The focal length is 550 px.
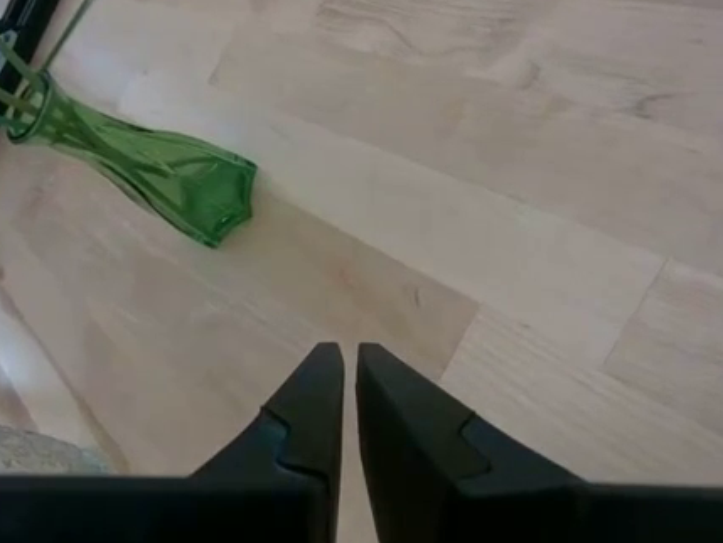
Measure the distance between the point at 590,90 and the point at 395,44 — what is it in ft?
0.353

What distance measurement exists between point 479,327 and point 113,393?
24.8 centimetres

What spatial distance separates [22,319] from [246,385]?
0.260 meters

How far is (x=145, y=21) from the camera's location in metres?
0.436

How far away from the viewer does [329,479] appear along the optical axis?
0.200 feet

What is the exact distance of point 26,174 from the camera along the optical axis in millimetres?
486

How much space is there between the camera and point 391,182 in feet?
0.907

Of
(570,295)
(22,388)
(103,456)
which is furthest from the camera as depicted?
(22,388)

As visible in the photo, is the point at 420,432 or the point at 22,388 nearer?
the point at 420,432

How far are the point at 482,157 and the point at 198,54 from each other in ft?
0.802

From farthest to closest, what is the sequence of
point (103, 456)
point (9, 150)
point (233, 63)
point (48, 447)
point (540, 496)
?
point (9, 150) > point (233, 63) > point (103, 456) > point (48, 447) > point (540, 496)

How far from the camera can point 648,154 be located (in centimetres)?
22.1

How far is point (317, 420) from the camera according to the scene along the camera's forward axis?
2.77 inches

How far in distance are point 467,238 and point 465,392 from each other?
67 millimetres

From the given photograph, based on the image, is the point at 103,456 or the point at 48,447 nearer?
the point at 48,447

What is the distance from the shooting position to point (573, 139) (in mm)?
237

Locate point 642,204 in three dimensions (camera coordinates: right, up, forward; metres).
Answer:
(0.106, 0.025, 0.218)

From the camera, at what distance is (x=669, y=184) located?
215mm

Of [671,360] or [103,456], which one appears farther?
[103,456]

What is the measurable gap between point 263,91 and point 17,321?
0.961ft

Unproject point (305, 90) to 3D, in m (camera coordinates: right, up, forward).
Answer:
(-0.034, 0.108, 0.322)

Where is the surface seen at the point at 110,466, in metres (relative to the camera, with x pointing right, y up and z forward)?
(-0.161, -0.125, 0.331)

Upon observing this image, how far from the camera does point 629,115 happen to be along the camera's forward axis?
228mm
